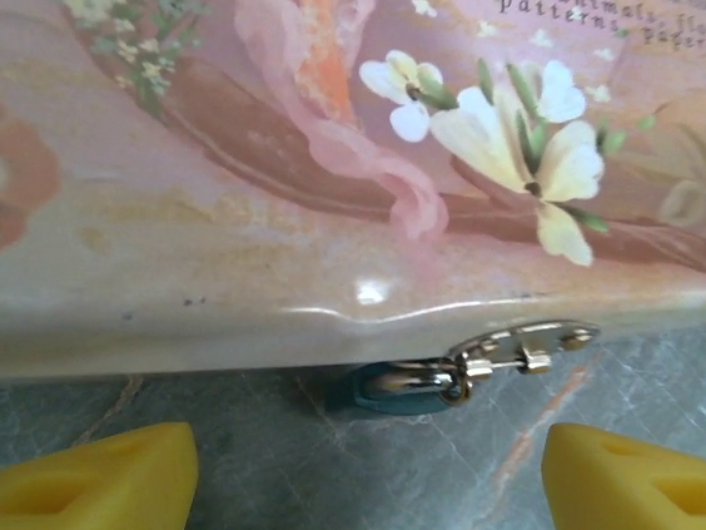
Relative to the camera, pixel (601, 31) sits at a depth of 3.1 in.
From where the picture was taken, pixel (15, 496) is about 2.7 in away.
Of the pink tin at (220, 277) and the grey table at (346, 514), the more distant from the viewpoint is the grey table.
